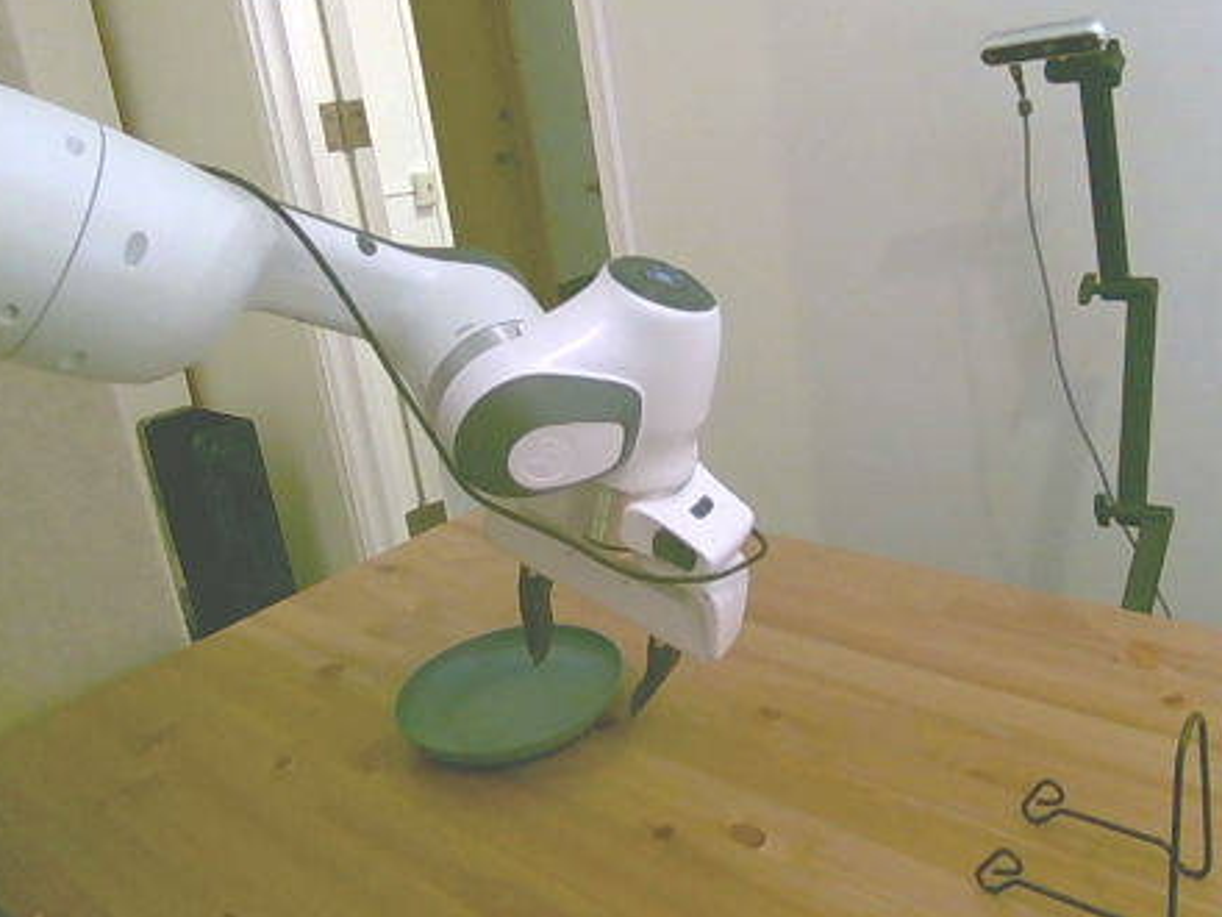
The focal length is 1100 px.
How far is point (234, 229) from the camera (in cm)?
48.8
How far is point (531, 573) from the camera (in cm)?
79.6
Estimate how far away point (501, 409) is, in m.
0.591
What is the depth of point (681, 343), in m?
0.633
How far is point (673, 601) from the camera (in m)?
0.727
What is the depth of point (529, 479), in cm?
61.4
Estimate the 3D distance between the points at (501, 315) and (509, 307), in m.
0.012
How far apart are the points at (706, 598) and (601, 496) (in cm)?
9.6
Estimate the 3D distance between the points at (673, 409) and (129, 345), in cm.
29.9
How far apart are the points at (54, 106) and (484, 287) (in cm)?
26.1
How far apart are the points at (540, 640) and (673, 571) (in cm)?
17.2
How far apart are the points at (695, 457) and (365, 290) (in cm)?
22.9
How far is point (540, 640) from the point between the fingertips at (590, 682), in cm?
5.0
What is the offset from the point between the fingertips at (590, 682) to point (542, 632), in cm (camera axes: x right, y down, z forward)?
-3.4, -4.1, -1.3
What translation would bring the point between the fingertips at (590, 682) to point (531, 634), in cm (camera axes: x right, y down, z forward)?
-4.3, -3.7, -0.6
